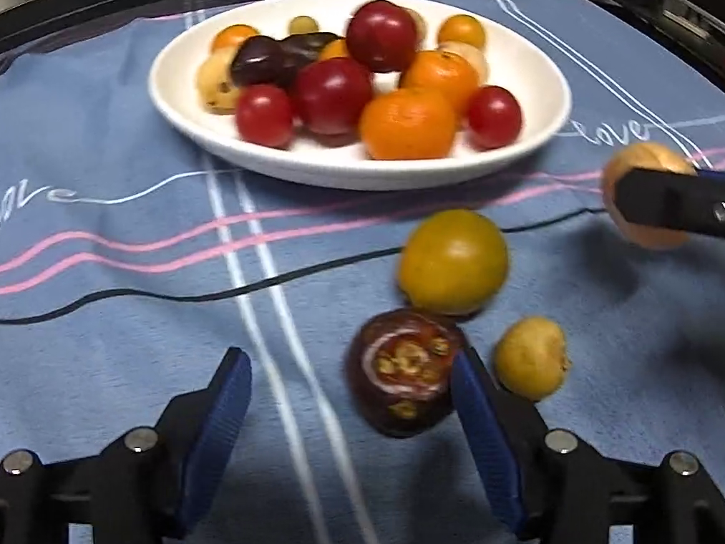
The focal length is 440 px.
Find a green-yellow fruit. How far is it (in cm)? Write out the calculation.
Position in the image: (454, 261)
Edges: (405, 246), (505, 279)
Size in pixels = sqrt((505 - 405)^2 + (279 - 246)^2) = 105 px
Actual size ≈ 3.8 cm
Distance from the camera = focal length * actual size / size in pixels = 440 * 3.8 / 105 = 15.9 cm
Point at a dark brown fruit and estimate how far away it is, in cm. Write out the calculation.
Position in the image: (399, 361)
Edges: (387, 435), (415, 309)
Size in pixels = sqrt((415 - 387)^2 + (435 - 309)^2) = 129 px
Actual size ≈ 4.2 cm
Distance from the camera = focal length * actual size / size in pixels = 440 * 4.2 / 129 = 14.3 cm
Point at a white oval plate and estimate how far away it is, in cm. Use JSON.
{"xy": [518, 64], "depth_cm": 27.7}
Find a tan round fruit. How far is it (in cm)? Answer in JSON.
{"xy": [529, 358], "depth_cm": 13.1}
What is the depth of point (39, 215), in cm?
17.6
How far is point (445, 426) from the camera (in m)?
0.14
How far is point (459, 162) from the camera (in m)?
0.17
